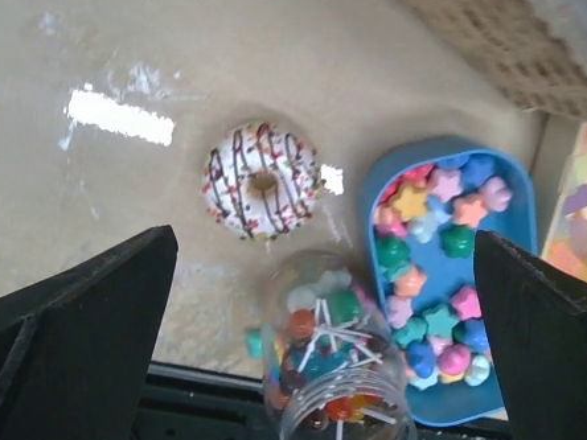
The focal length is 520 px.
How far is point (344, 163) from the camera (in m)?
0.324
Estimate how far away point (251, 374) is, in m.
0.353
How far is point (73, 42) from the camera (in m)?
0.277
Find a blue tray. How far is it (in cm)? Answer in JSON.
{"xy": [443, 404], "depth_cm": 35.6}
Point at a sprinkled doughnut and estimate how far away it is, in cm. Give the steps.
Location: (261, 172)
Opposite edges: (203, 176), (319, 185)
Size in the image = √((319 - 203)² + (185 - 176)²) = 116 px
Physical size ≈ 6.4 cm
Distance from the camera = focal length × physical size / size in the image = 520 × 6.4 / 116 = 28.7 cm
